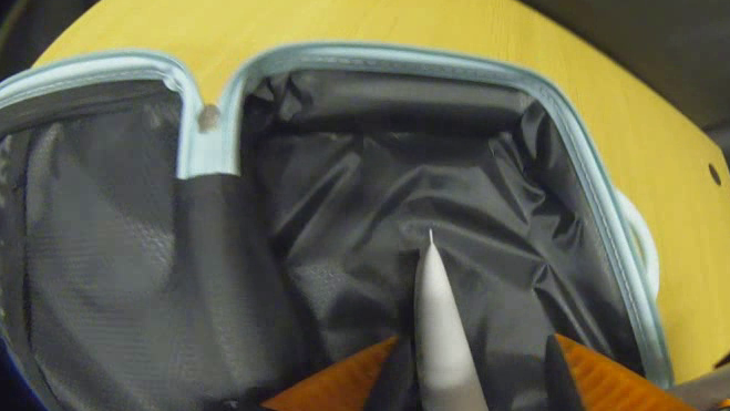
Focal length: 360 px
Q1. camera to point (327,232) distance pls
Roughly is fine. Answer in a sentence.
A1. Point (327,232) sits 207 millimeters from the camera.

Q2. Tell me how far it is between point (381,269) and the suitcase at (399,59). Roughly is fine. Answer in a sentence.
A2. The 3D distance between point (381,269) and the suitcase at (399,59) comes to 137 millimeters.

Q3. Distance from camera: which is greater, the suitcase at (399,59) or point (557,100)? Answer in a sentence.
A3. Depth comparison of the suitcase at (399,59) and point (557,100): the farther is point (557,100).

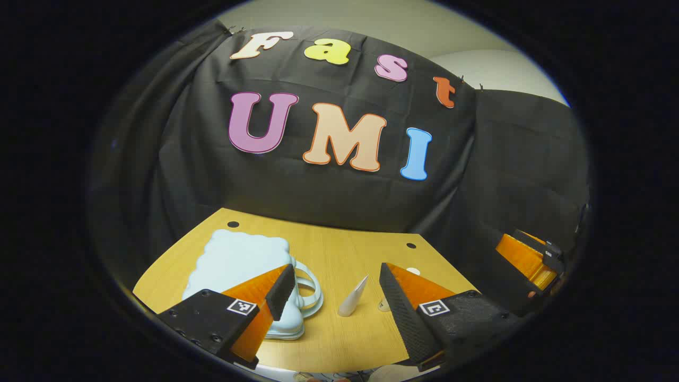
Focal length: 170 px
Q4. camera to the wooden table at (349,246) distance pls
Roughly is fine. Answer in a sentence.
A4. The wooden table at (349,246) sits 648 millimeters from the camera.

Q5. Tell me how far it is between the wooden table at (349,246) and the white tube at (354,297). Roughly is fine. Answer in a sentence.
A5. The 3D distance between the wooden table at (349,246) and the white tube at (354,297) comes to 376 millimeters.

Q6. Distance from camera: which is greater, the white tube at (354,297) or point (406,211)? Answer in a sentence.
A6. Depth comparison of the white tube at (354,297) and point (406,211): the farther is point (406,211).

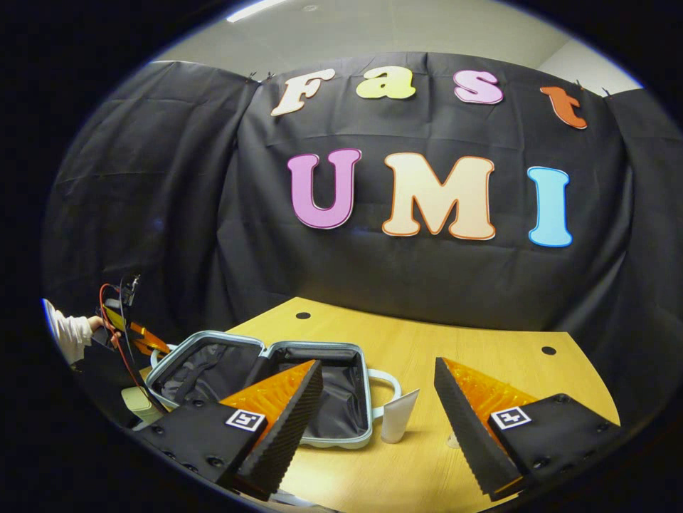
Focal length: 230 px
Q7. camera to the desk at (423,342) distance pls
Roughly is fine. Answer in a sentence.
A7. The desk at (423,342) sits 606 millimeters from the camera.

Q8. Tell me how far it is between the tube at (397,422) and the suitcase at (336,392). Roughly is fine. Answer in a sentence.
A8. The 3D distance between the tube at (397,422) and the suitcase at (336,392) comes to 186 millimeters.

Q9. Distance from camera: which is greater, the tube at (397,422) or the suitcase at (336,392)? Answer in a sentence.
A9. Depth comparison of the tube at (397,422) and the suitcase at (336,392): the farther is the suitcase.

